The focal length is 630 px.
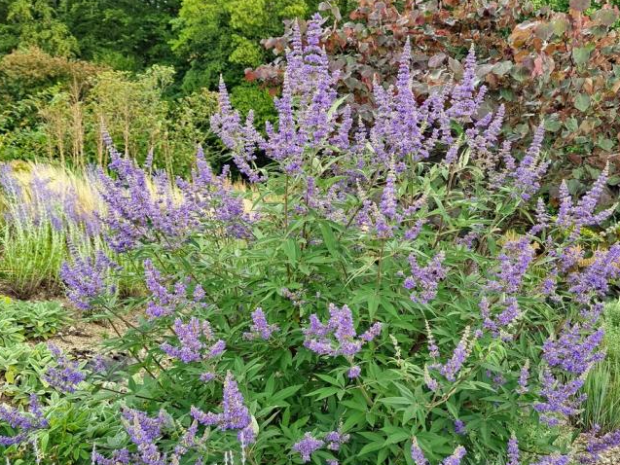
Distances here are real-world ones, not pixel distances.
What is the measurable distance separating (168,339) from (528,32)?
11.8ft

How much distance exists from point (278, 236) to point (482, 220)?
3.03 ft

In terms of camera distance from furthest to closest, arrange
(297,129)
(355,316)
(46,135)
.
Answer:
1. (46,135)
2. (297,129)
3. (355,316)

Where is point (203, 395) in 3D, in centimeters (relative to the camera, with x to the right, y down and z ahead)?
(-46, 71, 276)

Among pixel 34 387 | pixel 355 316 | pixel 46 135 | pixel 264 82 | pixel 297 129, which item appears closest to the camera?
pixel 355 316

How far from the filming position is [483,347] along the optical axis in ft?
8.03

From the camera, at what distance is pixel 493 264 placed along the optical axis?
2.98 meters

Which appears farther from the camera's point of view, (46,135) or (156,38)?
(156,38)

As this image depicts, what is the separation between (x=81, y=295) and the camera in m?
2.74

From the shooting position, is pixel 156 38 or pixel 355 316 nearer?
pixel 355 316

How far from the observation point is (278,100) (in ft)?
9.09

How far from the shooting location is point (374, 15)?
18.2 feet

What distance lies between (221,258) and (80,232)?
165 inches

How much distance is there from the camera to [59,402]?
11.7 feet

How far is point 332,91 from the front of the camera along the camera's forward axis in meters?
3.03

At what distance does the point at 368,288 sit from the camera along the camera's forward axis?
2.53 m

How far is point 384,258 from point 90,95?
15.7 metres

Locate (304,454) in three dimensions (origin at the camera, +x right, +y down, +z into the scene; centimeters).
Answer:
(-2, 76, 216)

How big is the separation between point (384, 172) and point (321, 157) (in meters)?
0.34

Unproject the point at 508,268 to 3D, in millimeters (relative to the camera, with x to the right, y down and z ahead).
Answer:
(800, 147, 2524)

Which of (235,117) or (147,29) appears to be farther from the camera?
(147,29)

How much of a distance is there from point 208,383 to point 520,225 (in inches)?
119

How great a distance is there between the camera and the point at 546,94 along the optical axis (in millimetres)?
4512
